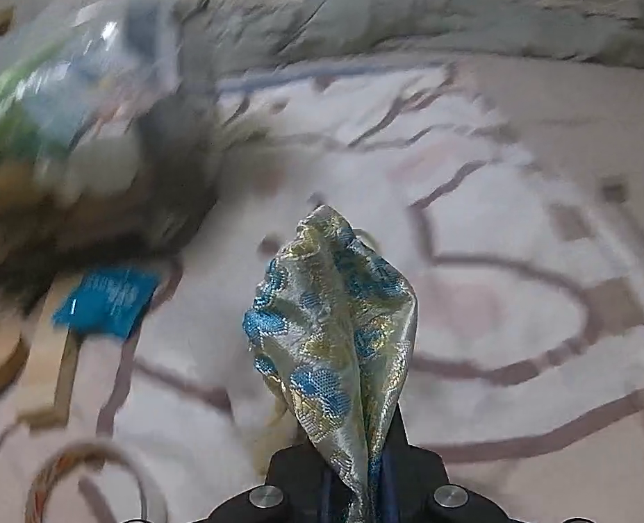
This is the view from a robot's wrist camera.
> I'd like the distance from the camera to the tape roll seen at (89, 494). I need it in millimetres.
178 millimetres
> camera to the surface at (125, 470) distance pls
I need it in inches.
7.4 inches
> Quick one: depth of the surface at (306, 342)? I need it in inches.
3.6 inches
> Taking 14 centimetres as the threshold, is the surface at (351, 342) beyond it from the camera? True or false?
false
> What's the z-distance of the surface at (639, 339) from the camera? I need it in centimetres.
18.6 centimetres
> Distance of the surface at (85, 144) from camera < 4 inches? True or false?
false
